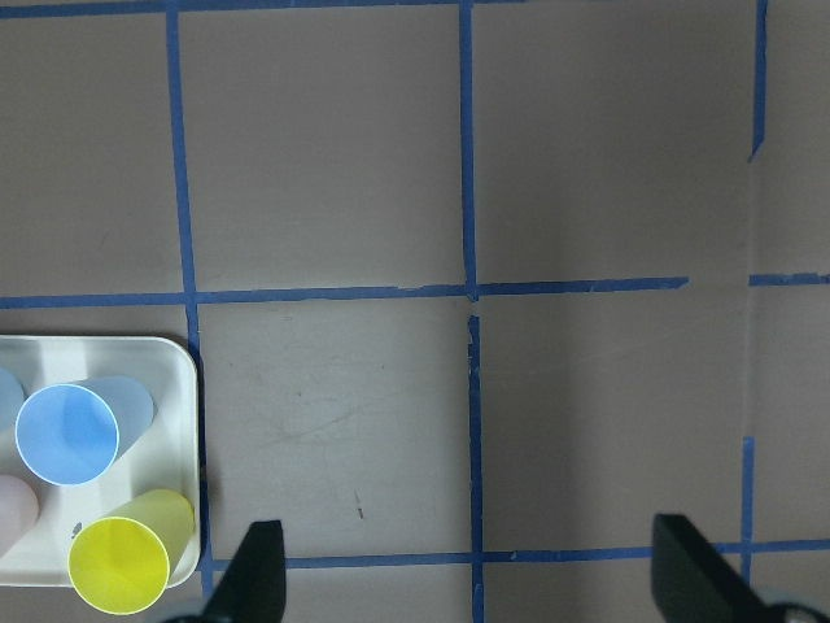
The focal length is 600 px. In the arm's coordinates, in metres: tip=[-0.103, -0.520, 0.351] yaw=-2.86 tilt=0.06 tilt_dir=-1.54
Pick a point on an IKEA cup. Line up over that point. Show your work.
IKEA cup: at (75, 427)
Going straight down, the gripper lands at: (430, 358)
Gap right in the image ≈ -0.288 m
Gap up in the image ≈ -0.045 m
Image right, in the arm's axes = (cos(yaw), sin(yaw)) = (cos(-2.86), sin(-2.86)) = (-0.961, -0.278)
Image up, in the arm's axes = (-sin(yaw), cos(yaw)) = (0.278, -0.961)
Move = gap right × image right + gap up × image up = -0.288 × (-0.961, -0.278) + (-0.045) × (0.278, -0.961) = (0.264, 0.123) m
Target = tip + move = (-0.103, -0.520) + (0.264, 0.123) = (0.161, -0.397) m
Length of the move = √(0.264² + 0.123²) = 0.291 m
Already lined up (within 0.02 m)? 0.291 ≥ 0.02, so no
